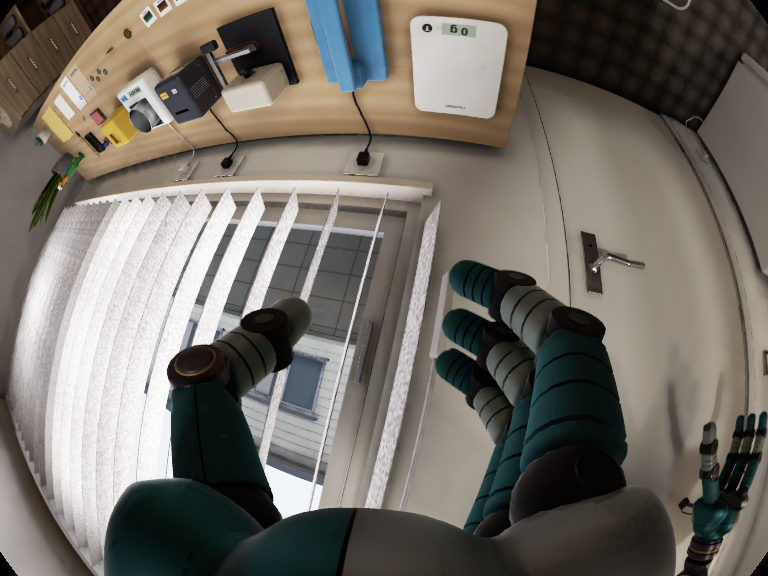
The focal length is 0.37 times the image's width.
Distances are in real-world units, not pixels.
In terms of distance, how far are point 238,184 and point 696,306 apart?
4.216ft

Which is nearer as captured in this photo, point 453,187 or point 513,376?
point 513,376

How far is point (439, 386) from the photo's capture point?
0.428m

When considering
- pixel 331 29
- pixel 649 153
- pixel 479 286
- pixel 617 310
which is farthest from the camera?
pixel 649 153

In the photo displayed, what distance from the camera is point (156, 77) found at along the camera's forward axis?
1.396 ft

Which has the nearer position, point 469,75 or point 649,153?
point 469,75

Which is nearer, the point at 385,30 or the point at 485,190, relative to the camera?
the point at 385,30

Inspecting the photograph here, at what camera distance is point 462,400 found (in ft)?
1.362

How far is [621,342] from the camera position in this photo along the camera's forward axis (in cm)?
41.9

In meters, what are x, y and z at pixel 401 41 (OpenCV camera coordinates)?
(0.033, -0.461, 0.382)

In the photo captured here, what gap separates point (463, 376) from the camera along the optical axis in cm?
18.9

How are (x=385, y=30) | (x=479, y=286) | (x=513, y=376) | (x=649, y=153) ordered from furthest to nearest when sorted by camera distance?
(x=649, y=153) > (x=385, y=30) > (x=479, y=286) > (x=513, y=376)

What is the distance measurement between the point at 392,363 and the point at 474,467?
224mm

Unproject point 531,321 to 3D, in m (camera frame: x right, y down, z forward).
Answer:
(0.070, 0.016, 0.120)

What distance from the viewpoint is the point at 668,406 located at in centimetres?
34.3

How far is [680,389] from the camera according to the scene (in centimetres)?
34.8

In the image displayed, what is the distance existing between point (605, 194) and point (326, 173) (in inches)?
28.75

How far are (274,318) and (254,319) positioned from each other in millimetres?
13

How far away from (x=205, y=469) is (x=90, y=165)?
1897 mm

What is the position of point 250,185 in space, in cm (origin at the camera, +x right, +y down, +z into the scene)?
(-35.4, -27.2, 65.3)

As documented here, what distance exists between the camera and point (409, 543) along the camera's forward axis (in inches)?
1.11

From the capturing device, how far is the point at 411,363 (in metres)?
0.371

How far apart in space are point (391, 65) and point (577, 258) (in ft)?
1.817
